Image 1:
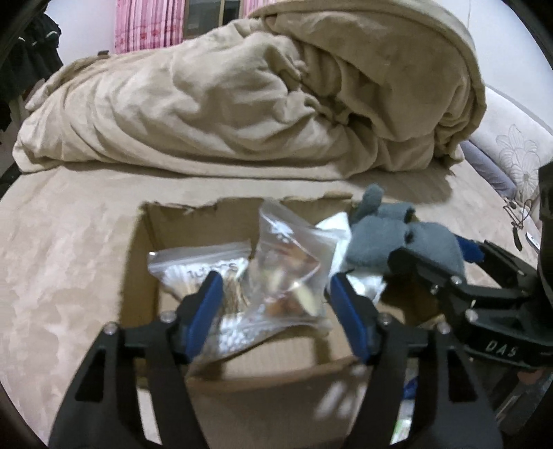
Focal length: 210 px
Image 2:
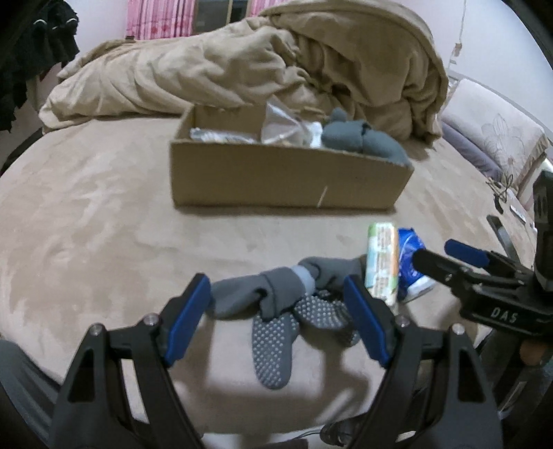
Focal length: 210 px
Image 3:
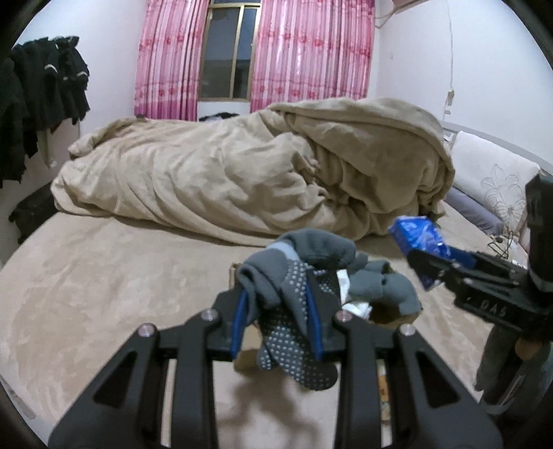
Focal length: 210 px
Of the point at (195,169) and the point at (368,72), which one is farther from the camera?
The point at (368,72) sits farther back.

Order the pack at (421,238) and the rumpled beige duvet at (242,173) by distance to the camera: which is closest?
That's the pack.

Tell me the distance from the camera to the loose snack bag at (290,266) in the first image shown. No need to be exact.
The loose snack bag at (290,266) in the first image shown sits about 14 centimetres away.

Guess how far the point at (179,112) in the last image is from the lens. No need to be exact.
221 centimetres.

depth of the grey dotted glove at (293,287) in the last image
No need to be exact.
It's roughly 11 centimetres from the lens.

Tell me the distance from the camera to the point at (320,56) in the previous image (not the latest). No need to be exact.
It's about 33 centimetres away.

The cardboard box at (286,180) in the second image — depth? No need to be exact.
Roughly 18 centimetres.

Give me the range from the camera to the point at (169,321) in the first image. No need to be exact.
It's about 7 centimetres away.

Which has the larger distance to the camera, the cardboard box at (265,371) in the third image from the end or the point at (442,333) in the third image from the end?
It would be the cardboard box at (265,371) in the third image from the end.

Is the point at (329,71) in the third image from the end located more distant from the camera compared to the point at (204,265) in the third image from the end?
yes

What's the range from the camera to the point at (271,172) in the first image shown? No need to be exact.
Estimated at 30 centimetres.

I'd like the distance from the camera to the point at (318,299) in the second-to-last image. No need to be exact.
I'd estimate 13 centimetres.

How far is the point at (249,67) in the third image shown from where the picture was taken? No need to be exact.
219 centimetres.

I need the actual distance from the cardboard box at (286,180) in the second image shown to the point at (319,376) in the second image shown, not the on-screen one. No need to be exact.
Around 16 centimetres.

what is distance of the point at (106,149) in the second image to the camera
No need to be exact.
It's about 25 centimetres away.

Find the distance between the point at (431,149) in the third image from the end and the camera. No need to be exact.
About 39 centimetres.

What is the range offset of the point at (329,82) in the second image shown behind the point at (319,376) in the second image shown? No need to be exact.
That's about 27 centimetres.

